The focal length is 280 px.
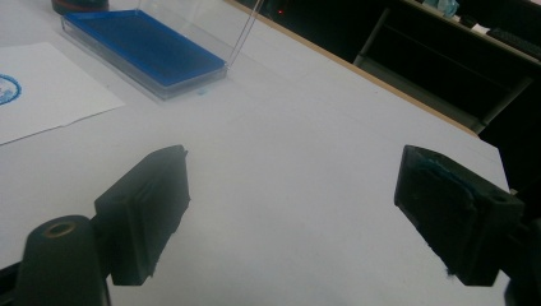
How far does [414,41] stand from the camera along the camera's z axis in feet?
4.742

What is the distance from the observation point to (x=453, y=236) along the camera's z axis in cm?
7.4

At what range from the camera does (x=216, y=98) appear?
0.871ft

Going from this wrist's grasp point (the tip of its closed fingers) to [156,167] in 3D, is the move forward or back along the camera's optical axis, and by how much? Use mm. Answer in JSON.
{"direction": "back", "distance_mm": 37}

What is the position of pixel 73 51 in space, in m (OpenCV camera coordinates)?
(-0.177, -0.091, 0.247)

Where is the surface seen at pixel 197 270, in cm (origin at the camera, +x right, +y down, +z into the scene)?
(-3.8, 6.1, 14.4)

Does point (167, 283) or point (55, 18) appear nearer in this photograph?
point (167, 283)

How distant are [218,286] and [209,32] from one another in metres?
0.259

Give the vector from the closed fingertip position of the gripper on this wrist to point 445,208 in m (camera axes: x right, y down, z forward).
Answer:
(0.040, 0.009, -0.036)

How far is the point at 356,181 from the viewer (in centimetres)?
24.2

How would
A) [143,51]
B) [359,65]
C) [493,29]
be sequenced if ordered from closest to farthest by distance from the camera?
[143,51], [493,29], [359,65]

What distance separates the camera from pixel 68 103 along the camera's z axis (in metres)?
0.199

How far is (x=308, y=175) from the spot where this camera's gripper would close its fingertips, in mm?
118

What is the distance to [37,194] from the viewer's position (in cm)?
14.6

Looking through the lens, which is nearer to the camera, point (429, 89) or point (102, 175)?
point (102, 175)

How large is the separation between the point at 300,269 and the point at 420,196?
0.326 ft

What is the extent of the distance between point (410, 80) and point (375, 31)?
33.6cm

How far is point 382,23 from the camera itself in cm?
147.3

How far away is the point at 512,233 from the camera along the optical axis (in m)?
0.065

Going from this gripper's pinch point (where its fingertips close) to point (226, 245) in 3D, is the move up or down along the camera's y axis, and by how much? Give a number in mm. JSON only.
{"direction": "down", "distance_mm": 47}

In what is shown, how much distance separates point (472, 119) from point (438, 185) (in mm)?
1721

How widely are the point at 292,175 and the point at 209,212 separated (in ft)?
0.251

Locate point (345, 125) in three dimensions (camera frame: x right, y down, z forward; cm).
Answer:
(8.4, -3.0, 30.9)

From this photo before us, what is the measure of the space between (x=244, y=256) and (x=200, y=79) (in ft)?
0.577

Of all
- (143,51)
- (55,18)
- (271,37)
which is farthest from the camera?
(271,37)

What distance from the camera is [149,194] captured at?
67 mm

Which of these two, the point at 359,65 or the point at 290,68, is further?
the point at 359,65
